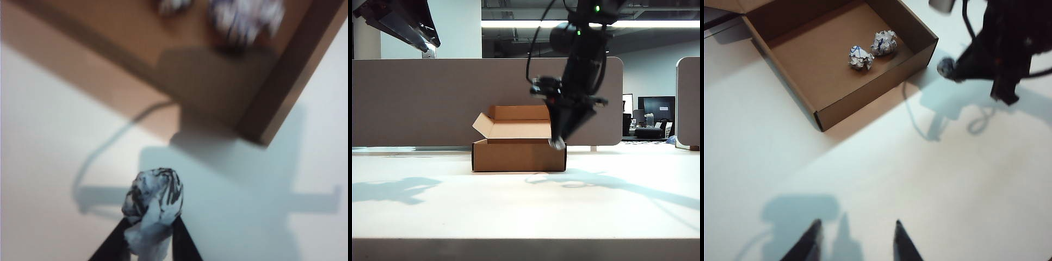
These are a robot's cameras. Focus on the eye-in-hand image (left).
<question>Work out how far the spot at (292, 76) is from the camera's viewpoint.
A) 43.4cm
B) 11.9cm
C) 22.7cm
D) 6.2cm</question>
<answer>B</answer>
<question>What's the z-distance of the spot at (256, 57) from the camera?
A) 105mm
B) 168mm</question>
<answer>B</answer>
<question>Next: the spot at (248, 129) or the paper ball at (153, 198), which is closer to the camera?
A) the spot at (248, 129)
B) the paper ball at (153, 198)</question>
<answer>B</answer>
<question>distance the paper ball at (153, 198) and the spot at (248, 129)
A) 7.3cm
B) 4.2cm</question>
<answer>A</answer>
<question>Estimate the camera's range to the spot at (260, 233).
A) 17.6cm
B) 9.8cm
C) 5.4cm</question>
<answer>A</answer>
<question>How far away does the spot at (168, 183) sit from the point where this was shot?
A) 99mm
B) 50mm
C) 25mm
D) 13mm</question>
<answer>A</answer>
